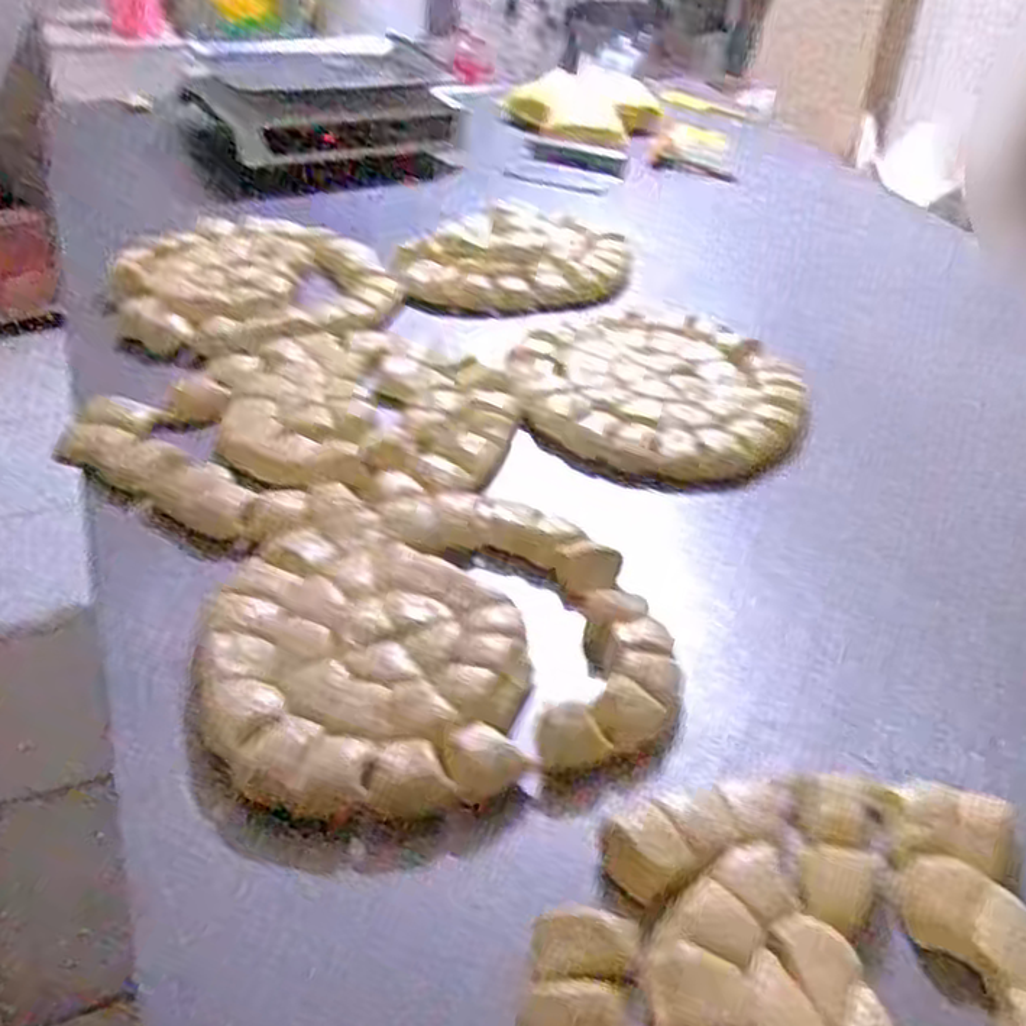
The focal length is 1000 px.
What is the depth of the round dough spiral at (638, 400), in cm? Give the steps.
Opposite edges: (505, 372), (809, 410)
Actual size ≈ 29.5 cm
Size in the image = √((809 − 505)² + (410 − 372)²) = 306 px
Distance from the camera = focal length × actual size ÷ size in the image = 1000 × 29.5 ÷ 306 = 96.4 cm
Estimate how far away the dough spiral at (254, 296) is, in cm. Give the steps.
Opposite edges: (110, 309), (380, 259)
Actual size ≈ 28.7 cm
Size in the image = √((380 − 110)² + (309 − 259)²) = 275 px
Distance from the camera = focal length × actual size ÷ size in the image = 1000 × 28.7 ÷ 275 = 104.4 cm
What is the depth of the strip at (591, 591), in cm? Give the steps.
Opposite edges: (474, 494), (640, 756)
Actual size ≈ 21.5 cm
Size in the image = √((640 − 474)² + (756 − 494)²) = 310 px
Distance from the camera = focal length × actual size ÷ size in the image = 1000 × 21.5 ÷ 310 = 69.4 cm
